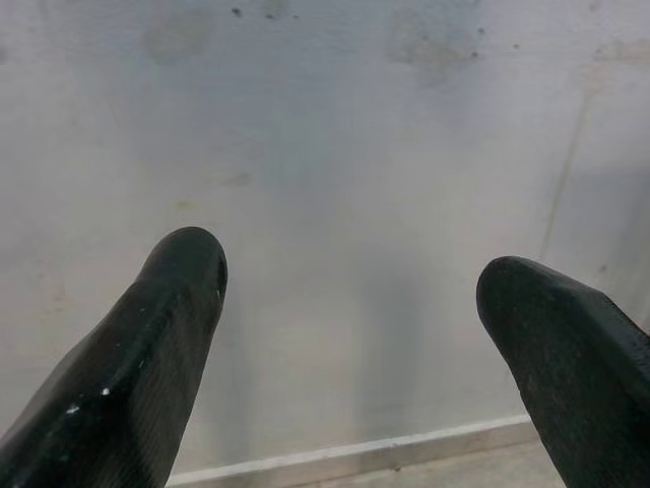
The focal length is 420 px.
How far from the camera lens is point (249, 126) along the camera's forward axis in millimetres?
476

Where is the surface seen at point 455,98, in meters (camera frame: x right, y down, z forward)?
(0.154, -0.180, 0.504)

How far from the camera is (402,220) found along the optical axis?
1.905ft

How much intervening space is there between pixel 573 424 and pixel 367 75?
18.08 inches

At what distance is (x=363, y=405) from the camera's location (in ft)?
2.592

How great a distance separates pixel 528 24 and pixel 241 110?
348mm

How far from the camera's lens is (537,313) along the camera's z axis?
0.080 meters

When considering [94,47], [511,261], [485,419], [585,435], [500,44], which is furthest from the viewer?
[485,419]

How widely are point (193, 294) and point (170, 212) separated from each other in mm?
472

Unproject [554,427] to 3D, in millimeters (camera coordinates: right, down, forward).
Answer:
(41, 33, 75)

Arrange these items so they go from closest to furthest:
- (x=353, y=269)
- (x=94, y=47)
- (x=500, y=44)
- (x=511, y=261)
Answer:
(x=511, y=261)
(x=94, y=47)
(x=500, y=44)
(x=353, y=269)

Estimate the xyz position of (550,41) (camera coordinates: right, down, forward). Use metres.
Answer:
(0.265, -0.245, 0.492)

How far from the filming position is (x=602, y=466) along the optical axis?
0.212 ft

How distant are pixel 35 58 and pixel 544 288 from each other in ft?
1.664

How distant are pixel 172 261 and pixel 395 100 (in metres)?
0.460

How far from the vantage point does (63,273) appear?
535 mm

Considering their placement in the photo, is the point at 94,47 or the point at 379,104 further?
the point at 379,104

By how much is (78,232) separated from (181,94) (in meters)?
0.220

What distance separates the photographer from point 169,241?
0.302ft

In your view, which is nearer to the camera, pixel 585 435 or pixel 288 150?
pixel 585 435

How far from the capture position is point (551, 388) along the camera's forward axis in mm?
76

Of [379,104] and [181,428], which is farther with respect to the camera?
[379,104]

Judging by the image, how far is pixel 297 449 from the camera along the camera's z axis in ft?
2.701
